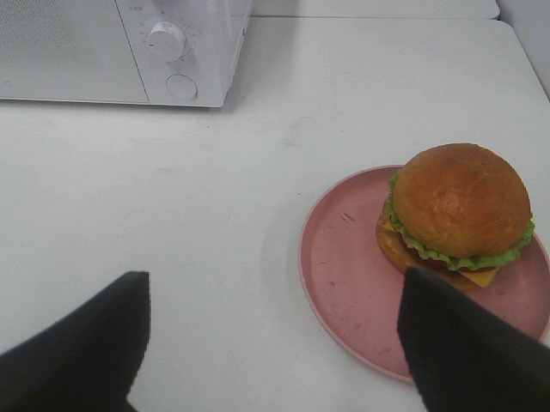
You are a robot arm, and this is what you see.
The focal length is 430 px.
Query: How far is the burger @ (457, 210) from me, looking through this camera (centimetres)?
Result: 31.6cm.
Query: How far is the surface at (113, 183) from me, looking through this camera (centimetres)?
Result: 47.5cm.
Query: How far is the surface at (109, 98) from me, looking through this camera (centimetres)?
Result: 52.8cm.
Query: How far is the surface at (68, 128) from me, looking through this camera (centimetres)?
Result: 53.3cm.
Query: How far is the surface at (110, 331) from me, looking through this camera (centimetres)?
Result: 9.2cm.
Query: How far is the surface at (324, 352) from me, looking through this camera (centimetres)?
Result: 35.2cm.
